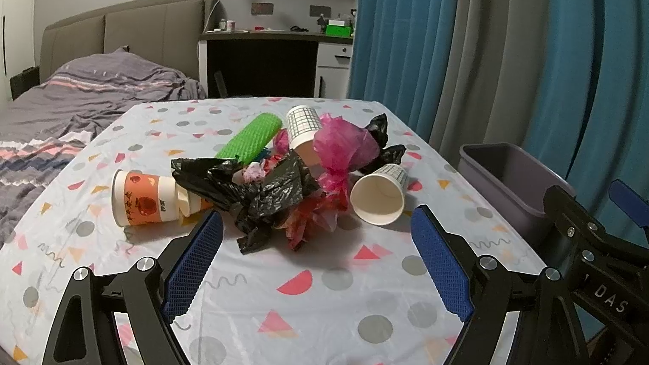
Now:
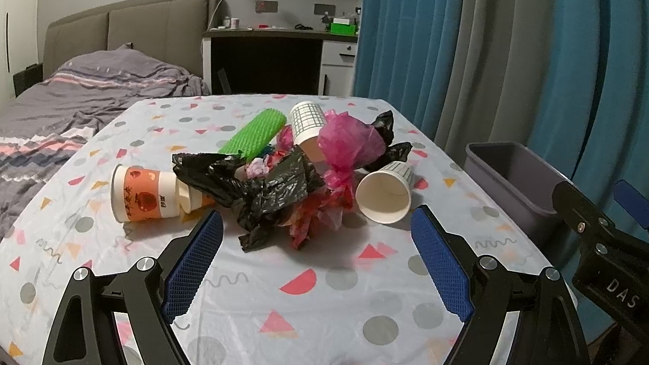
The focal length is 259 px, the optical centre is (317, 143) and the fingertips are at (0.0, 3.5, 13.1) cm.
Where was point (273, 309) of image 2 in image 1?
[272, 309]
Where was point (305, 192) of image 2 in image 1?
[300, 196]
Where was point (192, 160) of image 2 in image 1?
[191, 165]
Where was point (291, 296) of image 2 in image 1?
[288, 297]
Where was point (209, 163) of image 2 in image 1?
[207, 168]
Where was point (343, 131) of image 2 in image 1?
[338, 135]
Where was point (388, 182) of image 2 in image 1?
[382, 184]
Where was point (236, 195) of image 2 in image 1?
[234, 198]
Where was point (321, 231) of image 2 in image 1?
[317, 233]
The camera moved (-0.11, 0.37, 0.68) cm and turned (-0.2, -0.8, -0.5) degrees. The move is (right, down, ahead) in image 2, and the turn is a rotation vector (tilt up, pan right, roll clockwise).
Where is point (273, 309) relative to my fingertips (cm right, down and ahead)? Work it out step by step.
Same point in image 1: (272, 309)
Lens distortion: too large to triangulate
Depth ~ 18.8 cm
Right of the camera ~ -3.8 cm
Down from the camera ~ 14.3 cm
From the fingertips = (right, down, depth) - fingertips = (-3.8, 14.3, 18.8) - (0.0, 3.5, 13.1) = (-3.8, 10.8, 5.7) cm
If I closed now, would that point be between the fingertips? no
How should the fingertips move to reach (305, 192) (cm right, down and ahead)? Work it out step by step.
Same point in image 1: (300, 196)
Lens distortion: small
Without the rotation = (300, 196) rotated by (0.2, 0.8, 0.5) degrees = (303, 195)
Shift in y = 195 - 192 = 3 px, too small to triangulate
Depth ~ 22.9 cm
Right of the camera = (x - centre x) * depth / focal length = (305 - 317) * 22.9 / 259 = -1.1 cm
Down from the camera = (y - centre y) * depth / focal length = (192 - 143) * 22.9 / 259 = 4.3 cm
From the fingertips = (right, down, depth) - fingertips = (-1.1, 4.3, 22.9) - (0.0, 3.5, 13.1) = (-1.1, 0.8, 9.8) cm
If I closed now, would that point be between the fingertips? no
